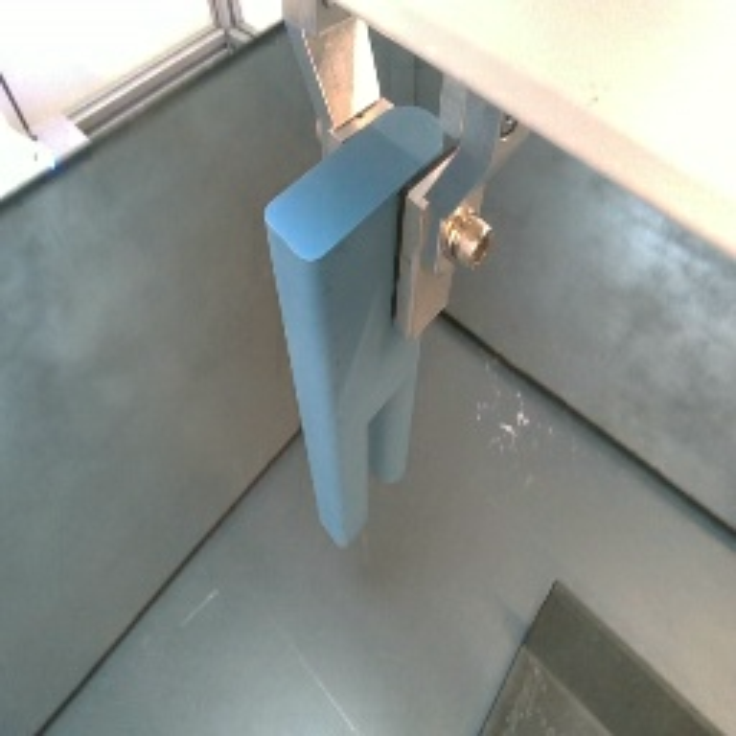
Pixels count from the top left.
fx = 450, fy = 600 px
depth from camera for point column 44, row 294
28.6 centimetres

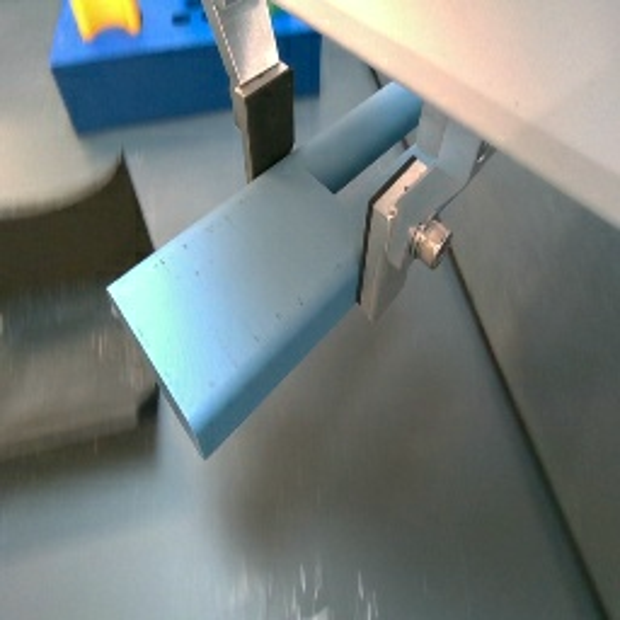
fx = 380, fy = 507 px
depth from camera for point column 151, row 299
12.3 centimetres

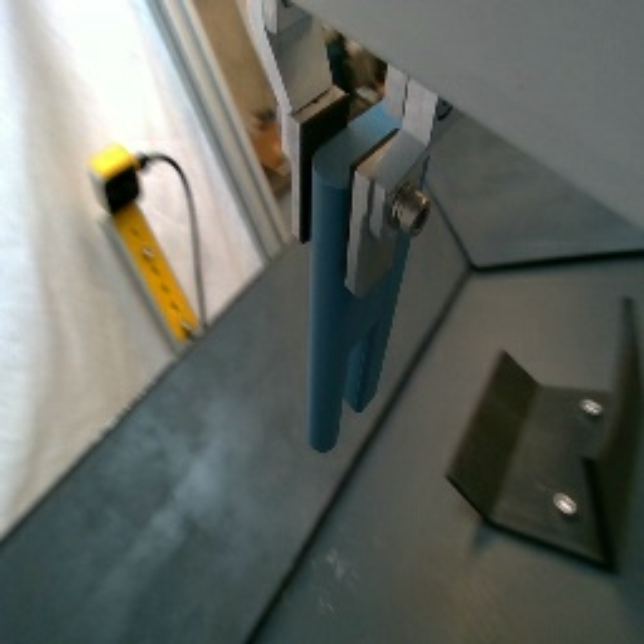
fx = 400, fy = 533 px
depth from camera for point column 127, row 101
49.2 centimetres

